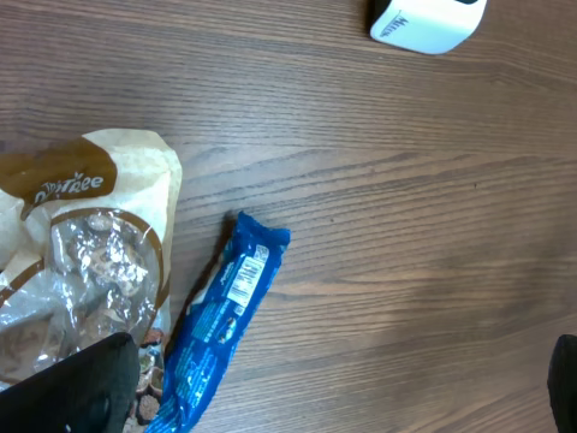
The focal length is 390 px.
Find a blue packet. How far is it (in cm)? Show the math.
Pixel: (222, 307)
Opposite edges: (187, 315), (238, 341)
Apparent size = sqrt((238 - 187)^2 + (341 - 315)^2) = 57 px
Actual size: about 4.4 cm
Depth = focal length * actual size / apparent size = 390 * 4.4 / 57 = 30.1 cm
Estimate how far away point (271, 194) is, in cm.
33.9
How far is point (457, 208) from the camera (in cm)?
42.0
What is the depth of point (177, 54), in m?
0.304
